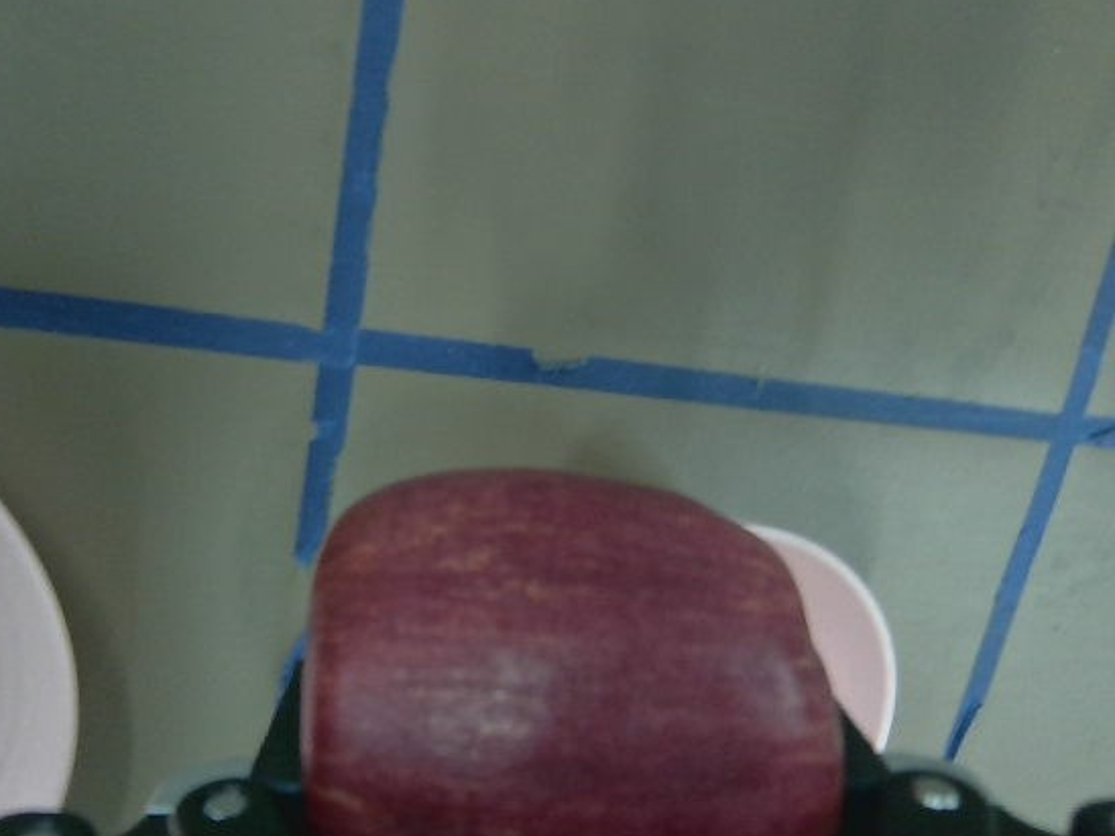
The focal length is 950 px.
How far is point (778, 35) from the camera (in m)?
0.258
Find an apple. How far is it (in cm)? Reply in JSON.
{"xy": [574, 751], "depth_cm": 11.2}
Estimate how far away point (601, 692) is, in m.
0.115
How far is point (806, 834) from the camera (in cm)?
11.5
